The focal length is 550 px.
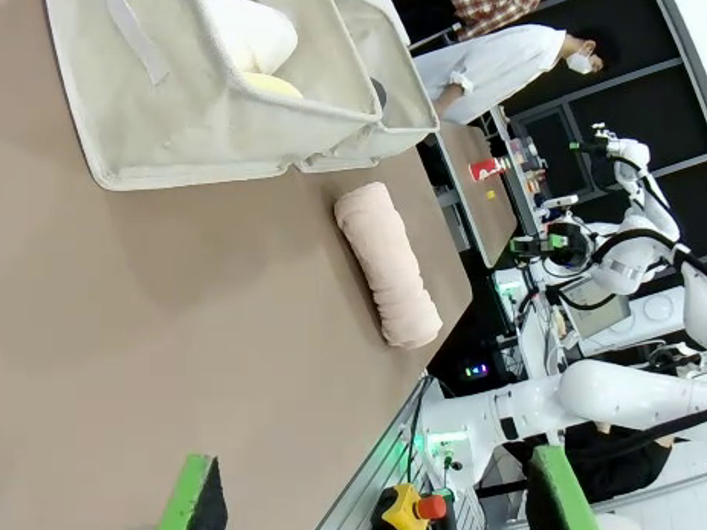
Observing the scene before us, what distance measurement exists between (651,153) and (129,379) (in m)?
4.59

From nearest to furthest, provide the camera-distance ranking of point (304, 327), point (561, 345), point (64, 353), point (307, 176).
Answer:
point (64, 353)
point (304, 327)
point (307, 176)
point (561, 345)

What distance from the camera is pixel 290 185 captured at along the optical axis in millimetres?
628

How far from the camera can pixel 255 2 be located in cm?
57.5

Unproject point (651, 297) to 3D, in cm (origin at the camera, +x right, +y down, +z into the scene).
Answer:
(234.1, 21.7, 391.7)

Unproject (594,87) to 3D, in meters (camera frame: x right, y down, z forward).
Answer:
(1.962, -1.490, 4.104)

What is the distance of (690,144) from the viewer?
3.83 metres

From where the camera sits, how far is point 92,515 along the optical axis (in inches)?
10.88

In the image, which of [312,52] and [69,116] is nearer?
[69,116]

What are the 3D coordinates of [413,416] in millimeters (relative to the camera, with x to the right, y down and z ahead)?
(118, 298, 1061)

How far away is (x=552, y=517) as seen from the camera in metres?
0.11

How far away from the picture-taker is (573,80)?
417.0cm

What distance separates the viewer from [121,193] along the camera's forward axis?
39.1cm

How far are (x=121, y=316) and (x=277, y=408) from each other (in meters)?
0.17

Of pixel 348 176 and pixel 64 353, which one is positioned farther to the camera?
pixel 348 176

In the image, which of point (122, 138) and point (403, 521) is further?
point (403, 521)

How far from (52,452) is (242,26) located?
16.19 inches

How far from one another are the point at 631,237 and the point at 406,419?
2.001 ft

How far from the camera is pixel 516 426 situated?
99.0cm

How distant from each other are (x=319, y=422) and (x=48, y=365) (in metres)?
0.29

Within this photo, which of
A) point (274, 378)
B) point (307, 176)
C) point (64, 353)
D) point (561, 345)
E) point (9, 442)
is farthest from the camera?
point (561, 345)

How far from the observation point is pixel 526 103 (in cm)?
439.5

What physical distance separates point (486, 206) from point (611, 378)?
145.8cm
